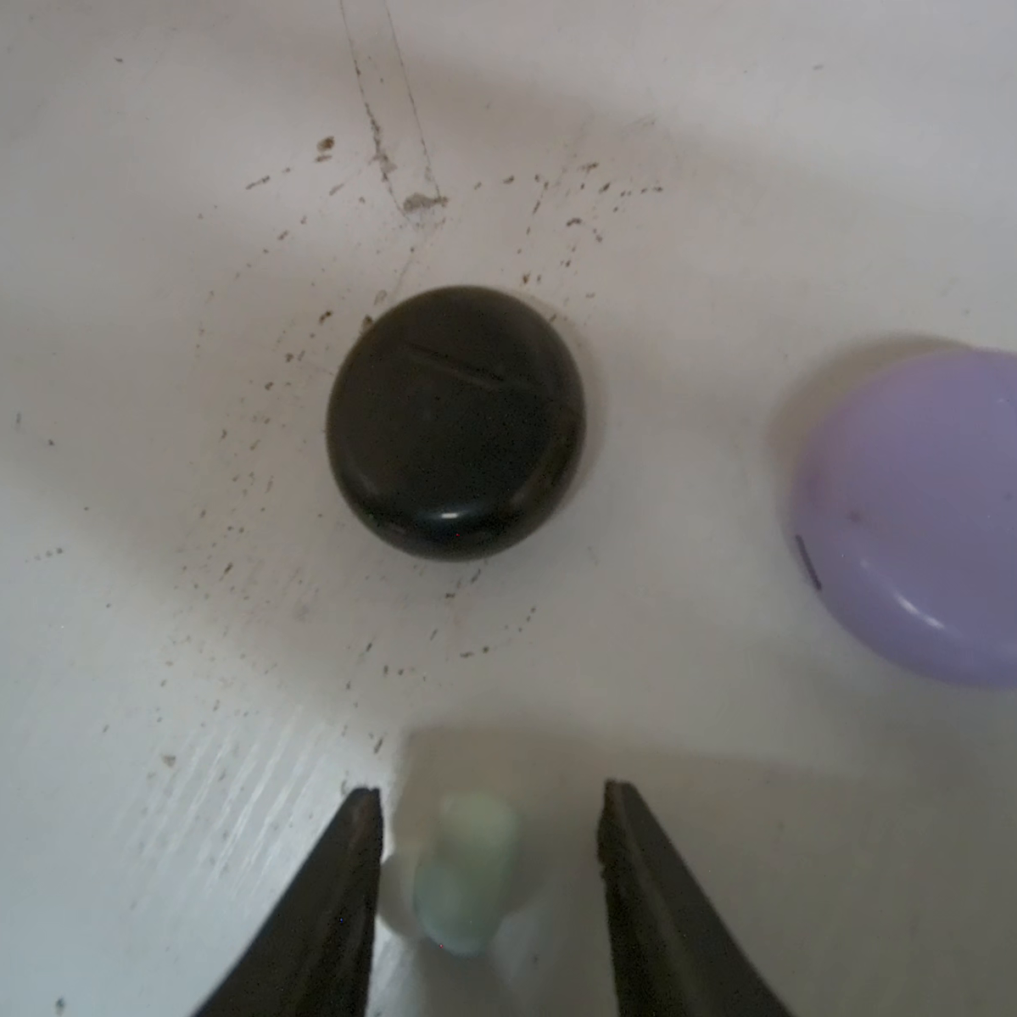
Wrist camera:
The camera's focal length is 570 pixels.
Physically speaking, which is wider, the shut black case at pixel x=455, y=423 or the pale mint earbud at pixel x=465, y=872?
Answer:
the shut black case
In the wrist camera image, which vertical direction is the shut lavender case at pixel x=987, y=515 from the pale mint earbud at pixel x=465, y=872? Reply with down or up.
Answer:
up
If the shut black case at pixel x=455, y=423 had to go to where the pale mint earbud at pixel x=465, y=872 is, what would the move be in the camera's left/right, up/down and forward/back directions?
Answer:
0.2 centimetres to the right, 7.3 centimetres down, 0.1 centimetres back
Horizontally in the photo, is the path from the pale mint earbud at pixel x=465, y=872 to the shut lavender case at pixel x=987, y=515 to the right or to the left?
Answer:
right
